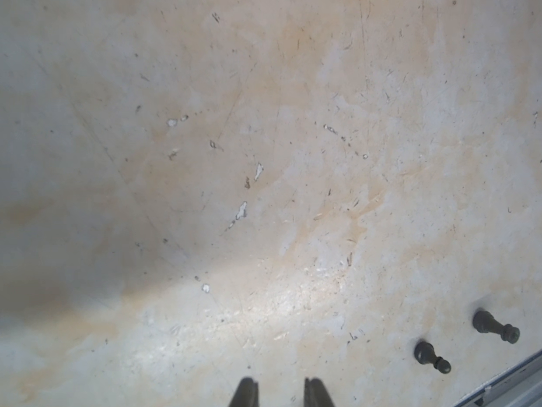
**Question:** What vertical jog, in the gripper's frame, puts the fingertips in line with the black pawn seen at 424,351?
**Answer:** 89 mm down

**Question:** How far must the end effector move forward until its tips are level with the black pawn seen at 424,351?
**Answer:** about 87 mm

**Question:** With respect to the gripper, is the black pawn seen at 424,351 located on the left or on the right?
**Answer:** right

